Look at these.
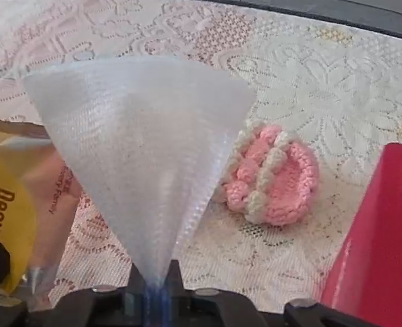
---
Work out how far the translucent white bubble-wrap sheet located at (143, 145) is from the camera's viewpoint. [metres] 0.128
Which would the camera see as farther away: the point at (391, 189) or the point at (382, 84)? point at (382, 84)
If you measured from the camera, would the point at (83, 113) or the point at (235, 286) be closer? point at (83, 113)
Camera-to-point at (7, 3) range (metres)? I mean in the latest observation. 0.599
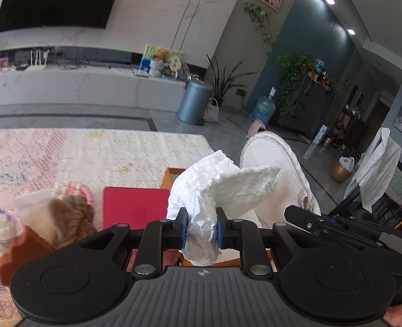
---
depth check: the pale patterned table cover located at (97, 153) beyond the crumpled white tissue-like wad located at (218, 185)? Yes.
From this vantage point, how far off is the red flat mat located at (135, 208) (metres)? 0.275
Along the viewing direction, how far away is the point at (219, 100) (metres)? 2.123
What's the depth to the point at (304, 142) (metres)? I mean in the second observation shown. 3.003
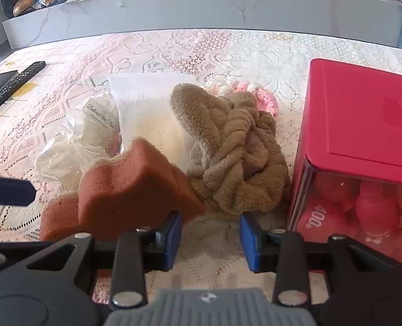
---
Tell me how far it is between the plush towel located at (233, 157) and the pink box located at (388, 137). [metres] 0.093
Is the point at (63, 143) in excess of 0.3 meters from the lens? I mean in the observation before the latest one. Yes.
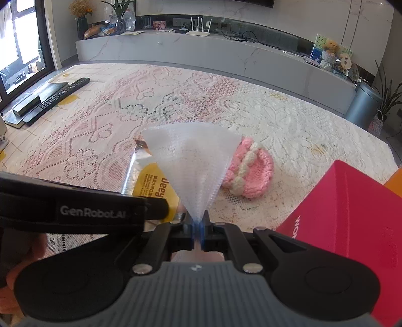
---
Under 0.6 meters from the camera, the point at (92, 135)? Yes.
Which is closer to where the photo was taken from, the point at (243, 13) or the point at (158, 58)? point at (243, 13)
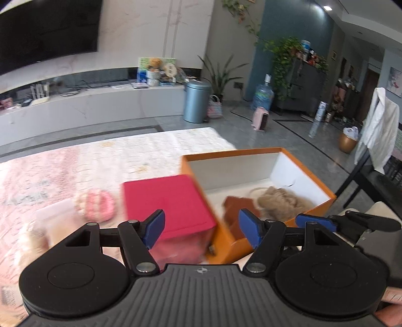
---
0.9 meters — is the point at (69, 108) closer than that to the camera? No.
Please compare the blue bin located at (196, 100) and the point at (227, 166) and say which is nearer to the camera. point at (227, 166)
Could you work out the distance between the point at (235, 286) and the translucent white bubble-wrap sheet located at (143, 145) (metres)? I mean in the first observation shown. 0.184
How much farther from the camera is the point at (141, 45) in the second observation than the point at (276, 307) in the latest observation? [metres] 1.551
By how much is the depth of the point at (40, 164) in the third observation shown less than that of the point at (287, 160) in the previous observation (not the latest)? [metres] 0.040
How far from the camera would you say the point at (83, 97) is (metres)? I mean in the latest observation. 1.350
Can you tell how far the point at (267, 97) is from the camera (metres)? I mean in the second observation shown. 2.499
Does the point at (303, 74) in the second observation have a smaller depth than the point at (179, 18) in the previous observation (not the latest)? No.
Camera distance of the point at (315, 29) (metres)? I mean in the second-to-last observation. 1.073
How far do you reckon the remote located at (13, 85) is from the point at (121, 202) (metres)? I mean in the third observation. 0.518
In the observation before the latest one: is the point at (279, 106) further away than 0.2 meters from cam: Yes.
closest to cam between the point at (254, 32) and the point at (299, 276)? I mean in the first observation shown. point at (299, 276)
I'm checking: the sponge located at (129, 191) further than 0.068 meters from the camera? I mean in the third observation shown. Yes.
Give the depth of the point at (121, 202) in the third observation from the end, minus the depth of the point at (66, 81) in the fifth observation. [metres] -1.204
